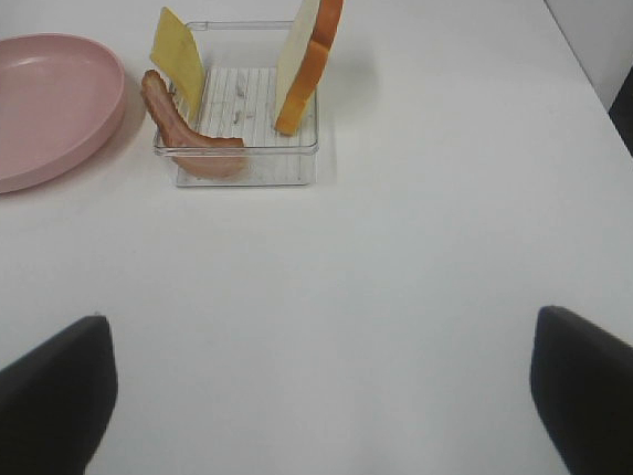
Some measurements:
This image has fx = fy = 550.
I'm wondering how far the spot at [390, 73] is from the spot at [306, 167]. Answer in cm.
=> 18.1
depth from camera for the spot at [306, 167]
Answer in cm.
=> 46.4
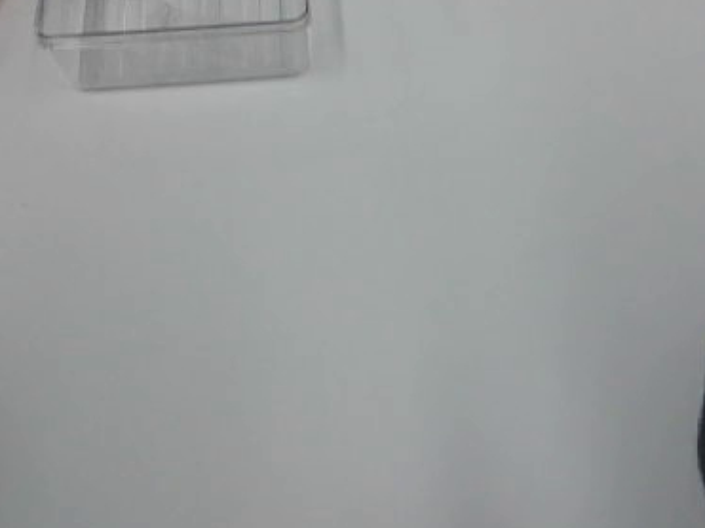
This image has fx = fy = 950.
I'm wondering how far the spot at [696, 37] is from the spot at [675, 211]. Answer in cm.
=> 10.8
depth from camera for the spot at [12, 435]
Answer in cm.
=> 40.9
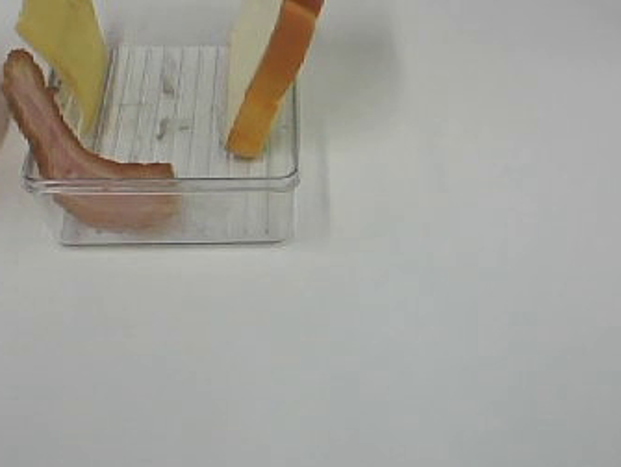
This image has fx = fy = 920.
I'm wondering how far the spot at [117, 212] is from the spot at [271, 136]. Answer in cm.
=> 11.0
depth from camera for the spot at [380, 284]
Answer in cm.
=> 46.2
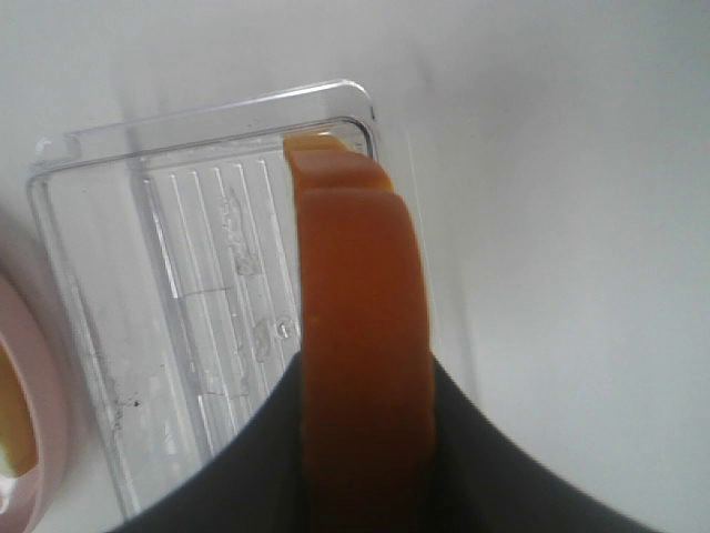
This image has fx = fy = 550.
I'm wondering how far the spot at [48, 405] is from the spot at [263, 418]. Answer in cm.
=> 22.5
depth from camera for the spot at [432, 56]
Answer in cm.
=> 21.8
